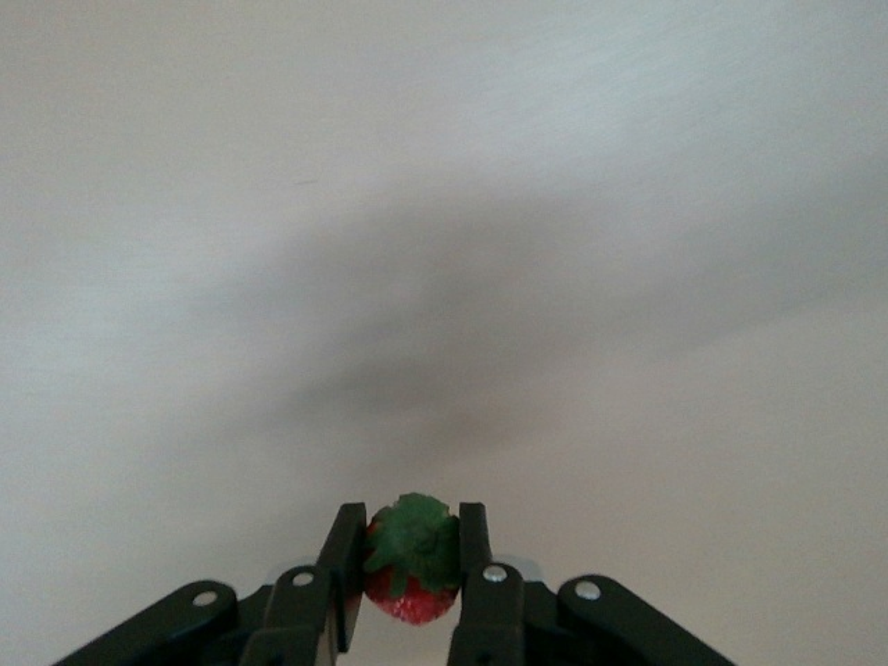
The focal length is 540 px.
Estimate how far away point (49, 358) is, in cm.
32.8
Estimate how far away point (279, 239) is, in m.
0.29
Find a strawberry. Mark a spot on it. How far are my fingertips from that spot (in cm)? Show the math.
Where the fingertips would meet: at (412, 530), depth ≈ 16.4 cm
Strawberry: at (411, 551), depth ≈ 14.4 cm
Forward = object depth − fingertip depth = 14.4 − 16.4 = -2.0 cm
Right of the fingertips ≈ 0.1 cm
Down from the fingertips ≈ -0.1 cm
Straight-line distance = √(forward² + right² + down²) = √((-2.0)² + 0.1² + (-0.1)²) = 2.0 cm
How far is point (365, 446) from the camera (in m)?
0.32
